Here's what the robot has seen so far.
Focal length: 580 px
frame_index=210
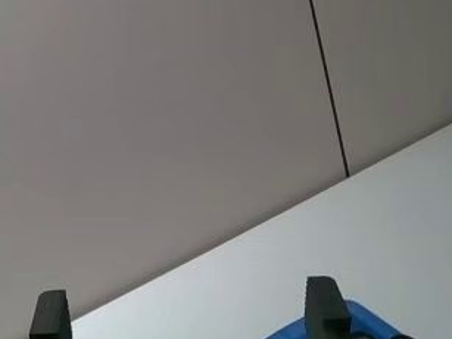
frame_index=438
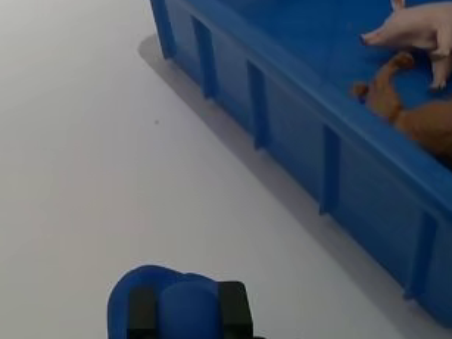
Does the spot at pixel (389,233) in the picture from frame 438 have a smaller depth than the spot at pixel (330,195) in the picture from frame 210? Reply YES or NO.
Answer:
YES
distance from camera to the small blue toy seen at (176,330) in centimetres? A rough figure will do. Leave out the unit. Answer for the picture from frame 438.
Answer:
17
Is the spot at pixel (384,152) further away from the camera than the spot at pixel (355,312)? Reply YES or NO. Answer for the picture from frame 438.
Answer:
NO
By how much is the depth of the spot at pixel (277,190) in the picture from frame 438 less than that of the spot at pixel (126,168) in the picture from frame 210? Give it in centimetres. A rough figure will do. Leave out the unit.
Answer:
32
